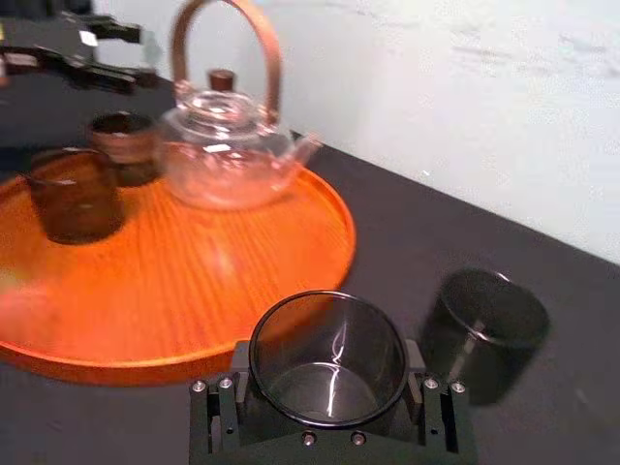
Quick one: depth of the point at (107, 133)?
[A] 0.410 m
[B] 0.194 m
[A] 0.410 m
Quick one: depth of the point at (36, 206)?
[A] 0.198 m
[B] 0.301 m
[B] 0.301 m
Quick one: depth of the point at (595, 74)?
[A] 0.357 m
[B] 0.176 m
[A] 0.357 m
